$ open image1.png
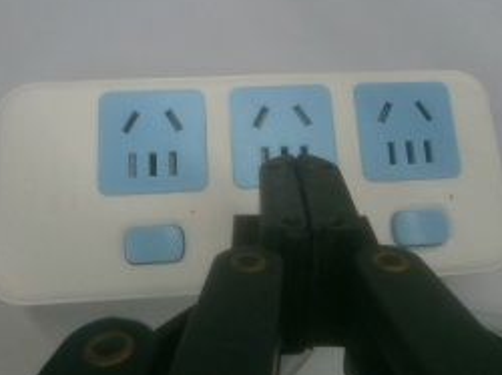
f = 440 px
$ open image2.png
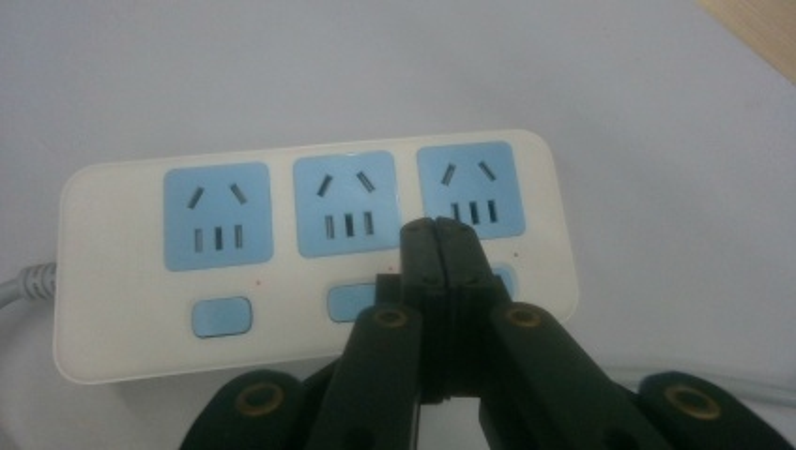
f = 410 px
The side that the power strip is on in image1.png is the left.
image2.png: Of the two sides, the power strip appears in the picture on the left.
